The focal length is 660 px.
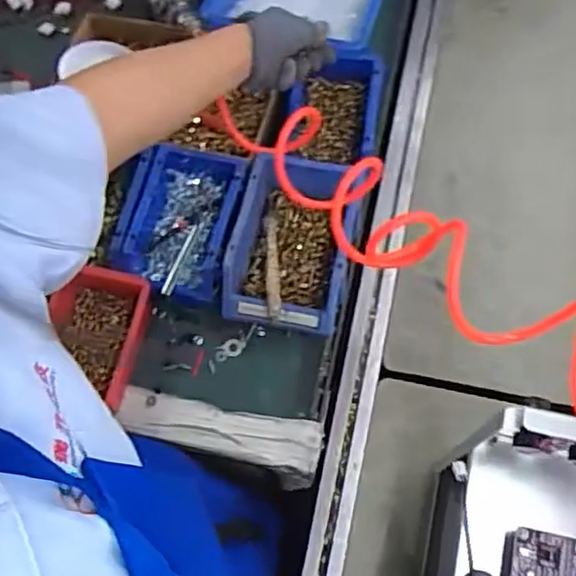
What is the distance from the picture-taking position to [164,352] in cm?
72.6

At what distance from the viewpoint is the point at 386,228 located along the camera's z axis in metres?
0.560

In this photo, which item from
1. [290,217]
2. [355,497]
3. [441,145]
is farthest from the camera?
[441,145]

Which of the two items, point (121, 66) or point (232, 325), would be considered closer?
point (121, 66)

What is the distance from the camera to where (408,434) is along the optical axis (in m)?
0.716

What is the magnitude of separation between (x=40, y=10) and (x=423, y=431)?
2.511 ft

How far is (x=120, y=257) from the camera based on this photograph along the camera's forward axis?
0.707 m

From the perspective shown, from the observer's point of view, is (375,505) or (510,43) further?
(510,43)

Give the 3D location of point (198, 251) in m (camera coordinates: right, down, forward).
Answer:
(-0.100, -0.040, 0.748)

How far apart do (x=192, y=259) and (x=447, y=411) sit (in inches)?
12.87

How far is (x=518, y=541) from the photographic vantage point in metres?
0.480

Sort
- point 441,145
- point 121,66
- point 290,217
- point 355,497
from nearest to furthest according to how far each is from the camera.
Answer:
point 121,66 < point 355,497 < point 290,217 < point 441,145

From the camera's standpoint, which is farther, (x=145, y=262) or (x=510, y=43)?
(x=510, y=43)

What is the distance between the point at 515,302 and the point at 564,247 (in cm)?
11.6

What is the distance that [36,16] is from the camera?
0.931 meters

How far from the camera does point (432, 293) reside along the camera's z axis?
2.471 feet

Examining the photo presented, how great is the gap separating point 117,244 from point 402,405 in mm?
353

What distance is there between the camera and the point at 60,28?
3.049ft

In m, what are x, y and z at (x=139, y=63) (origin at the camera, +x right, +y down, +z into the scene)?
(-0.120, -0.183, 0.548)

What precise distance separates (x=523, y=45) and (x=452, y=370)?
0.481 meters

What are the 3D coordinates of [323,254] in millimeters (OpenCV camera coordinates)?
(40, -38, 751)

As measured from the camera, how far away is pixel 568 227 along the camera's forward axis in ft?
2.654

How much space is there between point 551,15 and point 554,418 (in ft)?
2.277
